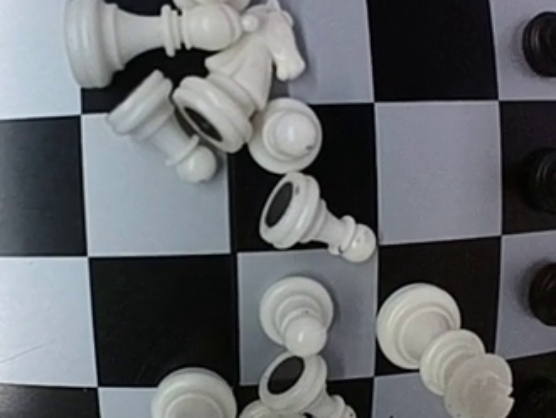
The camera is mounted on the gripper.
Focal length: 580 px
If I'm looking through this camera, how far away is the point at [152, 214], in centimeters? About 12.2 cm.
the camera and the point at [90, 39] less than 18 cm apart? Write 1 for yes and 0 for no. 1
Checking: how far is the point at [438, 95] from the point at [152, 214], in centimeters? It's about 6.9 cm.
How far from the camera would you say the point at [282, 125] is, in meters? I'd say 0.101 m.
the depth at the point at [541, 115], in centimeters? 13.0 cm or so.
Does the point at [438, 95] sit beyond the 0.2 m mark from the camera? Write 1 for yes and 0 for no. 0
